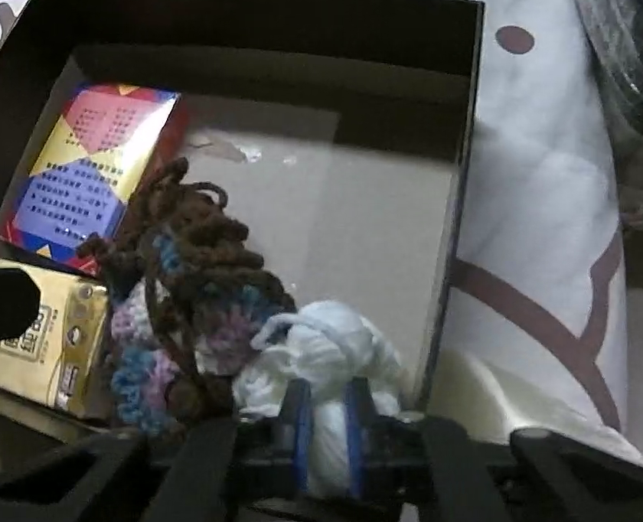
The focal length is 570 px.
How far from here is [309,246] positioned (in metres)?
0.229

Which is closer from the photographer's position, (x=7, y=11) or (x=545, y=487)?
(x=545, y=487)

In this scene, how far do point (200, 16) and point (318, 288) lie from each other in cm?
12.6

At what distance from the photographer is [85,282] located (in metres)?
0.211

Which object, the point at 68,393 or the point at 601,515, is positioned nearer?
the point at 601,515

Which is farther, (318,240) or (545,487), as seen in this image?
(318,240)

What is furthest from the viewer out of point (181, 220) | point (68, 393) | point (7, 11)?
point (7, 11)

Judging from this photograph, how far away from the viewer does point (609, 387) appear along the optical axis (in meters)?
0.207

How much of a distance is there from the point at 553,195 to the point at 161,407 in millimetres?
176

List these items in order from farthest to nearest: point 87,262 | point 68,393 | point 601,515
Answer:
1. point 87,262
2. point 68,393
3. point 601,515

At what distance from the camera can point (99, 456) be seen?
7.8 cm

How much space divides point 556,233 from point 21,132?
0.791 ft

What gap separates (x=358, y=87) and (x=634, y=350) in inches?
10.64

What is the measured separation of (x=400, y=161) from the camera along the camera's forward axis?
0.774 ft

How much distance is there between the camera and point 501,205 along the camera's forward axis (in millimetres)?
228

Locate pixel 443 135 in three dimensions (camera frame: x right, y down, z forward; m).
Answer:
(0.052, -0.054, 0.235)

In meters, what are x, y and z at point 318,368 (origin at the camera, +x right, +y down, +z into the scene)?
(-0.001, 0.028, 0.145)

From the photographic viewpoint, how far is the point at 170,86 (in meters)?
0.261

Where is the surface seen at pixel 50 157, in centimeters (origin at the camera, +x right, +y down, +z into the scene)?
(-12.5, -4.7, 23.9)

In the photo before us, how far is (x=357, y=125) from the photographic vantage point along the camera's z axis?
0.244 meters

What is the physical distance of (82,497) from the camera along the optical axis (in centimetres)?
6.5

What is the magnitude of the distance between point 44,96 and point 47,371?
0.132 meters

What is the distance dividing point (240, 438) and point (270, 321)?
71mm
